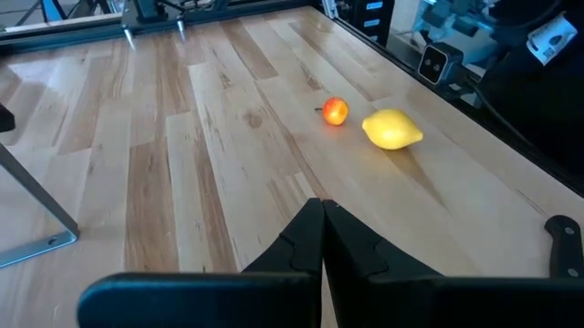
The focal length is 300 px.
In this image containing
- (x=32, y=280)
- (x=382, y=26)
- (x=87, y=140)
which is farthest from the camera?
(x=382, y=26)

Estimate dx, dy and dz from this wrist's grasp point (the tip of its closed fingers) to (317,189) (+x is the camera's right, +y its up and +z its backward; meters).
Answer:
(0.013, -0.003, -0.188)

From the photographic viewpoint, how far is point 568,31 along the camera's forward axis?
304 mm

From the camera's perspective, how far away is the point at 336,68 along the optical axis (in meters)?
0.479

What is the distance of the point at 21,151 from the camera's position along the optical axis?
0.359 m

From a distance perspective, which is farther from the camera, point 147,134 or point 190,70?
point 190,70

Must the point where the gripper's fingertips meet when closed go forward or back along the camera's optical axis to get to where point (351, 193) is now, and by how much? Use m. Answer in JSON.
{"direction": "forward", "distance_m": 0.181}

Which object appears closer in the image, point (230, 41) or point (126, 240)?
point (126, 240)

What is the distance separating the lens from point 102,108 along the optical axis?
1.387ft

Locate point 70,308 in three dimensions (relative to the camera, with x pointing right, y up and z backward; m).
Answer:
(-0.169, -0.107, -0.221)

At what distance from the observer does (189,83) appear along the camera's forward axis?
0.466 metres

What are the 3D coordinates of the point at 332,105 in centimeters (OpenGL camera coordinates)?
(4.7, 7.4, -35.7)

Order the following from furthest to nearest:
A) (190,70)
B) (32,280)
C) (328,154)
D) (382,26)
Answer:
(382,26) > (190,70) > (328,154) > (32,280)

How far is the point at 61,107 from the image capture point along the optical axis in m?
0.432

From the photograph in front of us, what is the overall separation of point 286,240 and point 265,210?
211 millimetres

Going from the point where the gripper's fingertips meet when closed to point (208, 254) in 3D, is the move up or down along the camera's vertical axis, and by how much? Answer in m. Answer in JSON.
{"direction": "down", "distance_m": 0.055}

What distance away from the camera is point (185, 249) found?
0.254 m

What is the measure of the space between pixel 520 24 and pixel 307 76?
27.2 cm

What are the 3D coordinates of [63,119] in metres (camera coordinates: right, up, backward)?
(-0.320, 0.065, -0.406)

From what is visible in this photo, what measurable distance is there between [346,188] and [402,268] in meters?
0.238

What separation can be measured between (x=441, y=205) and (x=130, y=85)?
1.558 ft

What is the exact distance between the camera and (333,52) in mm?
525

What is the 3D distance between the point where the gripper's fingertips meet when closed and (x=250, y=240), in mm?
162

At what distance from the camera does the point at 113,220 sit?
0.279 meters

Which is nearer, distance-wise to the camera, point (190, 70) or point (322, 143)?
point (322, 143)

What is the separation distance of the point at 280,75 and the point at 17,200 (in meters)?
0.362

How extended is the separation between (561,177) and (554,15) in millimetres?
174
